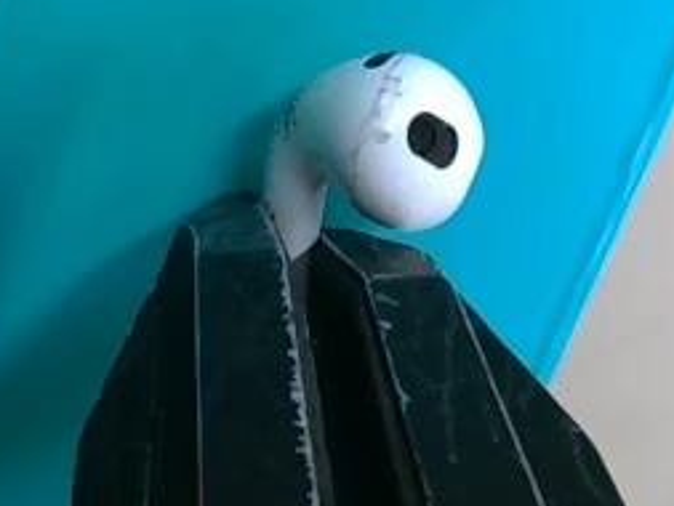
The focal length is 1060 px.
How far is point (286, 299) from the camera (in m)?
0.078
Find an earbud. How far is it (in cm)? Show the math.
Location: (382, 131)
Edge pixels: (351, 62), (387, 226)
Size in the image = sqrt((387 - 351)**2 + (226 - 62)**2) = 168 px
Real size ~ 1.4 cm
Distance from the camera = focal length * real size / size in the image = 1060 * 1.4 / 168 = 8.8 cm
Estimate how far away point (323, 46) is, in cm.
10.4
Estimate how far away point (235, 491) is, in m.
0.061
